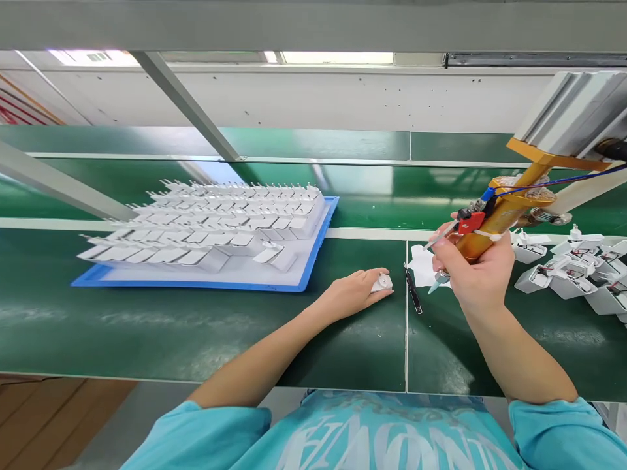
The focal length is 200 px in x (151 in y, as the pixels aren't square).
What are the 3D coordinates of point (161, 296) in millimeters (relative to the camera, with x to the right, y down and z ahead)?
(-274, 158, 526)

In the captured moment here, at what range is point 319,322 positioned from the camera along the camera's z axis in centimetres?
32.2

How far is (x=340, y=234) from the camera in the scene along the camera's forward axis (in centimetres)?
51.6

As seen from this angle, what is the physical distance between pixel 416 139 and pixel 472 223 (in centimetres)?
92.8

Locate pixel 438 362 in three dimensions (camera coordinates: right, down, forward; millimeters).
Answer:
(183, 263, 272)

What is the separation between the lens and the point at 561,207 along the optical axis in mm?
87

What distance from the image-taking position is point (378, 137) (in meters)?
0.882

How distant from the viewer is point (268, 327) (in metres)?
0.434

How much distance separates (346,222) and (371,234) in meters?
0.113

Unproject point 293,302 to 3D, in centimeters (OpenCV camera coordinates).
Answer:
(-3.7, 18.2, 46.1)

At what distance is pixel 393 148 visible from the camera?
2.626 ft

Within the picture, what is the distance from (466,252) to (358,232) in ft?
1.178

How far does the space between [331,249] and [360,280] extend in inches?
7.08

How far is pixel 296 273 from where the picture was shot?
0.446 m

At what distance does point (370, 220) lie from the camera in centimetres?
54.2

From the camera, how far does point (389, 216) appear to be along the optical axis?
525mm
